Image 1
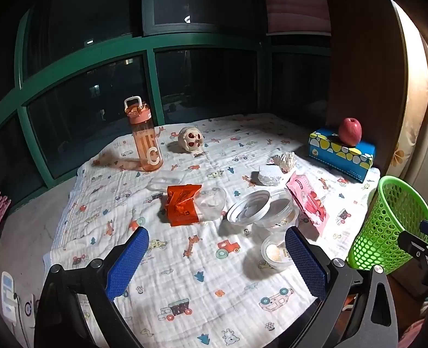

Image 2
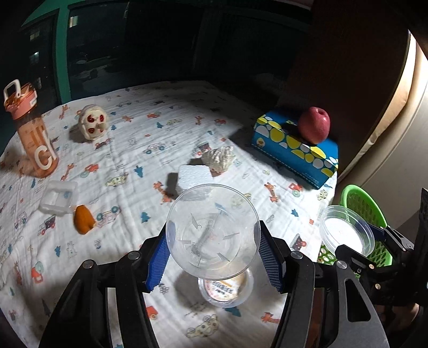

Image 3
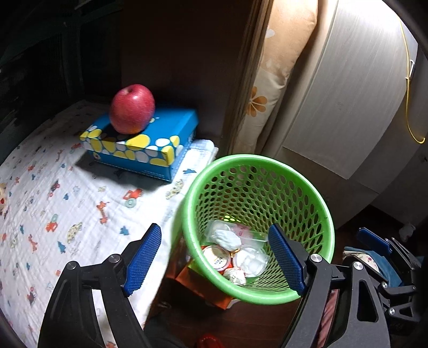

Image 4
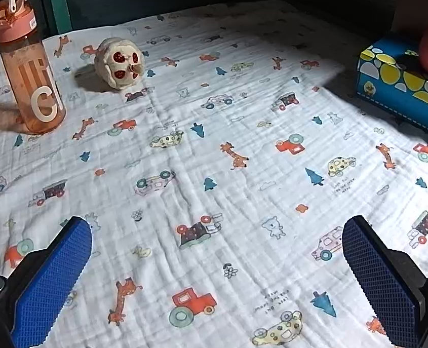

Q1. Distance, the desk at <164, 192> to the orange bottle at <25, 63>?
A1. I'd say 10.6 in.

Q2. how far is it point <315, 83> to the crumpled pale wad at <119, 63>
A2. Looks like 13.5 in.

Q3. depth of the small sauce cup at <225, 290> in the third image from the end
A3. I'd estimate 6.8 in.

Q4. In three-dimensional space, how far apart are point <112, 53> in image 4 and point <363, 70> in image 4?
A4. Looks like 16.3 in.

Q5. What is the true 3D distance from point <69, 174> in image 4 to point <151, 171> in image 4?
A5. 4.5 in or so.

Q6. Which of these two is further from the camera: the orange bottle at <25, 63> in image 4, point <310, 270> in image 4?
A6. The orange bottle at <25, 63> in image 4, by depth.

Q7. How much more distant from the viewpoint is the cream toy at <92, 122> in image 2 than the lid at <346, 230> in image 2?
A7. It's 4.7 in farther away.

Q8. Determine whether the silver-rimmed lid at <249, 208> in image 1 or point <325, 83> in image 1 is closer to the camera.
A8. That would be the silver-rimmed lid at <249, 208> in image 1.

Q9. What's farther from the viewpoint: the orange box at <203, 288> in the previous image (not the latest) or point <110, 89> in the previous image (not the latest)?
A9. Point <110, 89> in the previous image (not the latest) is further.

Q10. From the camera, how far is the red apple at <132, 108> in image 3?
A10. Somewhere near 8.7 in.

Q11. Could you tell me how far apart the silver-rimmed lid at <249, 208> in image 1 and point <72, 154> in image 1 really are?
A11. 29.3 in or so.

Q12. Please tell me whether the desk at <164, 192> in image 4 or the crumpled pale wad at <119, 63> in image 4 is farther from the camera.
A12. The crumpled pale wad sits farther back.

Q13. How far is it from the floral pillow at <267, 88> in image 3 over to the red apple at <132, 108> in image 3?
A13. 19.7 in or so.

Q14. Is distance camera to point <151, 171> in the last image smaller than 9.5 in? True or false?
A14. false

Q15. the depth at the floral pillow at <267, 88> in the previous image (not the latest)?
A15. Roughly 20.3 in.

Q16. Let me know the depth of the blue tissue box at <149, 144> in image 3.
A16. 9.8 in, roughly.

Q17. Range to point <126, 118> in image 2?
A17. I'd say 16.1 in.

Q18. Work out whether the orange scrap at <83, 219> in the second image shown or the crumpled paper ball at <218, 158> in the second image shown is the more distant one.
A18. Probably the crumpled paper ball.

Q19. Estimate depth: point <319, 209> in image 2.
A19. 12.4 in, roughly.

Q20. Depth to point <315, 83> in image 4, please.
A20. It's about 20.4 in away.

